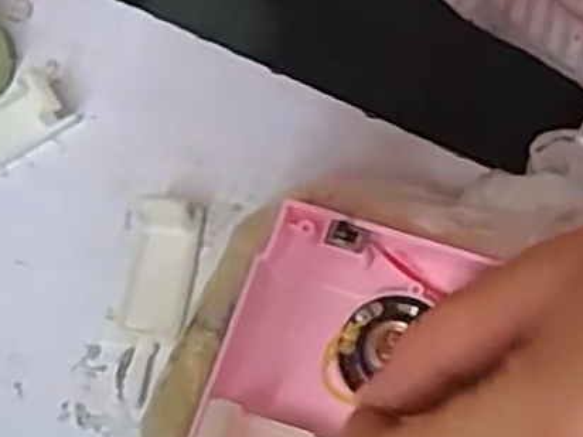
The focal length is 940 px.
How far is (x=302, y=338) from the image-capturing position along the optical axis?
0.244 metres

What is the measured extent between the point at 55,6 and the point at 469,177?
0.146m

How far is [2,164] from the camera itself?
0.302 meters

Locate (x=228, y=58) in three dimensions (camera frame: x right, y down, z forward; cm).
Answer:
(-2.0, -5.1, 30.4)

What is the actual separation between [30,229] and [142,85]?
5.7 centimetres

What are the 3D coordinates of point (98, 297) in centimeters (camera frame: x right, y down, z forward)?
(-5.6, 2.3, 28.6)

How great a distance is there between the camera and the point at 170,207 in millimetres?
275

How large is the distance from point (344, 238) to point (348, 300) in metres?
0.020

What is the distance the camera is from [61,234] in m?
0.296

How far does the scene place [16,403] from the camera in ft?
0.917

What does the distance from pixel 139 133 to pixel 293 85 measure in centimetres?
5.1

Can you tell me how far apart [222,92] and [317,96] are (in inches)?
1.19

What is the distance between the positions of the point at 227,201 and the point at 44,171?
0.194 feet

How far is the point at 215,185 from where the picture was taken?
0.954 ft

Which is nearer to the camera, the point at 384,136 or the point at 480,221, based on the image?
the point at 480,221

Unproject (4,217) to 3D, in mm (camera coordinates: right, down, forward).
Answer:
(-87, 0, 299)

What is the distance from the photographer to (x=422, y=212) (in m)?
0.247

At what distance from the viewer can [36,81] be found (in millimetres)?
293

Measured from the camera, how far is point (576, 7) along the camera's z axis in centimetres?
30.3

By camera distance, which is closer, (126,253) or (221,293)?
(221,293)

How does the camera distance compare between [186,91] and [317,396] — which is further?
[186,91]
